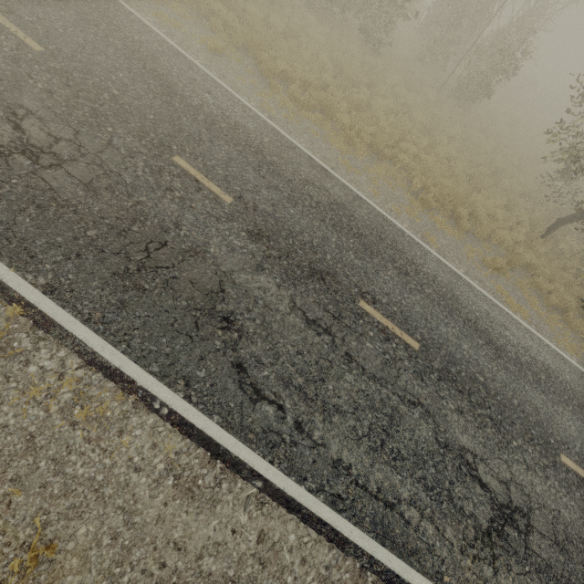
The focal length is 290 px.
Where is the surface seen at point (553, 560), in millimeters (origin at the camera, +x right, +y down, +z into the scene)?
(4704, 4835, 5254)

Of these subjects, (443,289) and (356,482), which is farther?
(443,289)

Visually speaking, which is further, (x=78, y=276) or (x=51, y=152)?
(x=51, y=152)

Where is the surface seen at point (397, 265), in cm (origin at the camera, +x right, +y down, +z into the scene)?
(272, -69, 752)

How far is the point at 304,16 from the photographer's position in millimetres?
13320

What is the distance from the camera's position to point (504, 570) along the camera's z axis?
4.82m

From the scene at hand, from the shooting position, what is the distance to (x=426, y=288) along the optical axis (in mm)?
7543

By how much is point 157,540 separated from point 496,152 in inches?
766

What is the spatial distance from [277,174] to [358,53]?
37.9ft

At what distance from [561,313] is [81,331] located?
1415 centimetres

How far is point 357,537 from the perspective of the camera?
4.23 metres

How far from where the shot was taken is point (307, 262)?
20.4 feet

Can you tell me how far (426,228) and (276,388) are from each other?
7.57 m

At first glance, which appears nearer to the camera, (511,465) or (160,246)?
(160,246)

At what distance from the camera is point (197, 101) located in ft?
24.3

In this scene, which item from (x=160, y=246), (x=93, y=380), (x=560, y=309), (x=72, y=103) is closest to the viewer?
(x=93, y=380)

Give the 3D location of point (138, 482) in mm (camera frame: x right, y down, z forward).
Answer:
(-1935, 2394, 3674)

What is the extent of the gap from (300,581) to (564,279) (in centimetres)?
1392

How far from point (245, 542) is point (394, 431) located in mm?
2904

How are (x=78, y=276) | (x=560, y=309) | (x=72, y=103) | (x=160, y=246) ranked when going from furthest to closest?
(x=560, y=309) → (x=72, y=103) → (x=160, y=246) → (x=78, y=276)

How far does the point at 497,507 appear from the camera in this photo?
5.30 metres

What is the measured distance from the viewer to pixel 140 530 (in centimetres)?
348

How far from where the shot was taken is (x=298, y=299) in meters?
5.69
